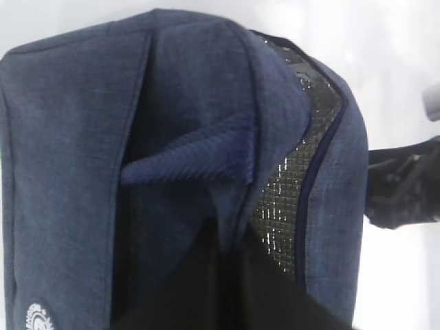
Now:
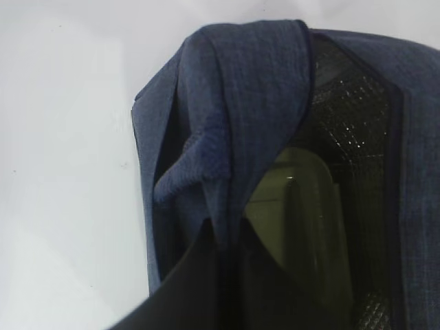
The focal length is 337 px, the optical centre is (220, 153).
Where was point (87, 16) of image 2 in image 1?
out of view
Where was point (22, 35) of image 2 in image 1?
out of view
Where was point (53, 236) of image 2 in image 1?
out of view
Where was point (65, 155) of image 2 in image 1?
out of view
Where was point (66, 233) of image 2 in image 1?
out of view
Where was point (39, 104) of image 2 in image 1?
out of view
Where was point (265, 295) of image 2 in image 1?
on the gripper
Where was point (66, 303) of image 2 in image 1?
out of view
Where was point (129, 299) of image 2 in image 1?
out of view
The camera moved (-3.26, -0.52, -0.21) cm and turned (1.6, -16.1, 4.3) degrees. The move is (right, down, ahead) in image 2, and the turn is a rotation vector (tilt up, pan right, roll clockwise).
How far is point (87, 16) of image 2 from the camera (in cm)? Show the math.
Match in image 1: out of view, so can't triangulate
Depth by eye ≈ 30.0 cm
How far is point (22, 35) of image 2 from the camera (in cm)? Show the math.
Match in image 1: out of view, so can't triangulate
Depth by eye ≈ 28.9 cm
